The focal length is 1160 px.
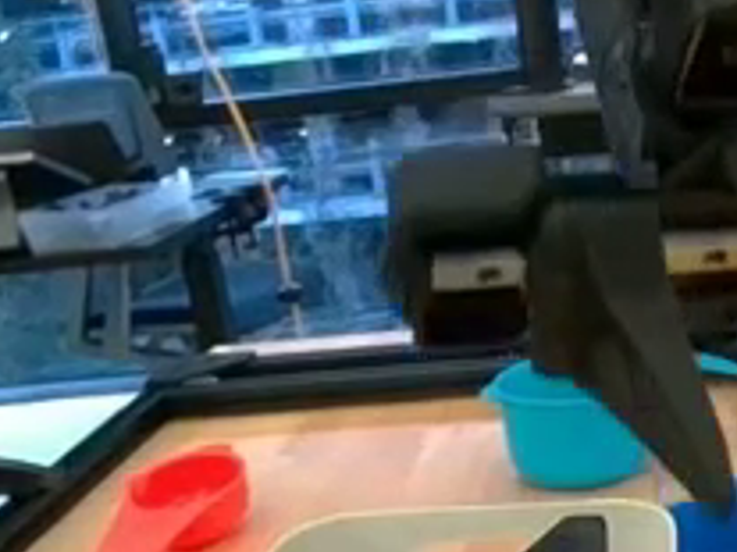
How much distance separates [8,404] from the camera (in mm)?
3755

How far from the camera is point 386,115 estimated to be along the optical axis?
137.72 inches

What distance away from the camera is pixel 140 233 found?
2.193m

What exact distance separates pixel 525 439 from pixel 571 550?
516 mm

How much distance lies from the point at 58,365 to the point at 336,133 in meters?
1.082

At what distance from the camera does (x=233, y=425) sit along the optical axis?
0.815 meters

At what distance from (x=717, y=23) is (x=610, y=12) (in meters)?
0.066

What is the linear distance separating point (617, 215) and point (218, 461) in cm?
39.9

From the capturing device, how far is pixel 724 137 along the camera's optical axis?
0.314 metres

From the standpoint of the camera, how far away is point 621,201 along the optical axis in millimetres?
306

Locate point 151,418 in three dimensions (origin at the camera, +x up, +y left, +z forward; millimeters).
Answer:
(-98, 142, 824)

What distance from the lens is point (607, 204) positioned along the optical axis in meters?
0.303

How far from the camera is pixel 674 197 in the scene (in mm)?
313

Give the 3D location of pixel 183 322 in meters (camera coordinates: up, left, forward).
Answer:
(-0.110, 0.401, 2.756)

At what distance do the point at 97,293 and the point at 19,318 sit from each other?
91.4 cm

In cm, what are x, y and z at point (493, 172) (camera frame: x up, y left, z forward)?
(2.7, -3.4, 31.1)

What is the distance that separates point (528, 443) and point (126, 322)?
2311 mm

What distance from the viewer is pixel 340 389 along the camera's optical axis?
32.04 inches
